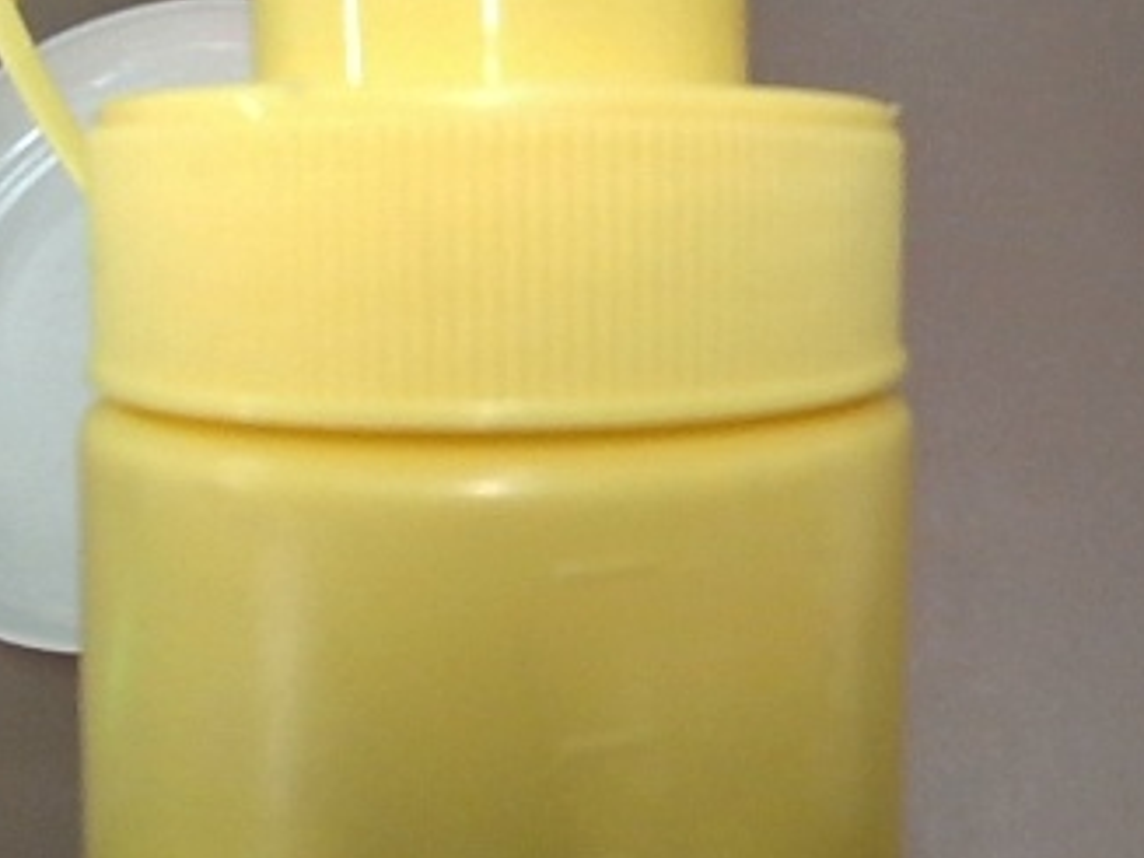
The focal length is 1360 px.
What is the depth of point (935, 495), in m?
0.356
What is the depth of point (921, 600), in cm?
34.6
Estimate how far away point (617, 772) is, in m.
0.080
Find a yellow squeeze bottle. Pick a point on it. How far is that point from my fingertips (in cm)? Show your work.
Where the fingertips would meet: at (552, 824), depth ≈ 16.4 cm
Yellow squeeze bottle: at (498, 446), depth ≈ 7.8 cm
Ahead = object depth - fingertip depth = 7.8 - 16.4 = -8.6 cm
Right of the fingertips ≈ 0.3 cm
Down from the fingertips ≈ -5.3 cm
Distance = √(ahead² + right² + down²) = √((-8.6)² + 0.3² + (-5.3)²) = 10.1 cm
